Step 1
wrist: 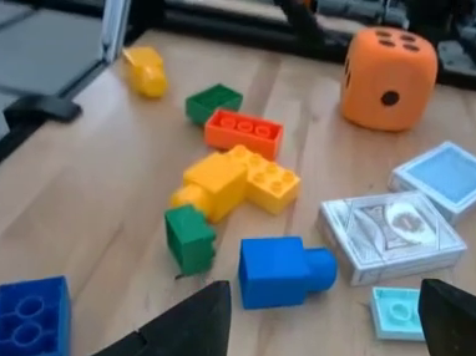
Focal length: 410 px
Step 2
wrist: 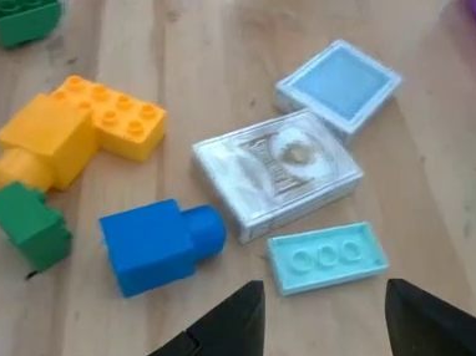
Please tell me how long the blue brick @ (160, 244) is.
2.3 in

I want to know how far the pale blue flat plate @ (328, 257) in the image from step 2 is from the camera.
9.2 in

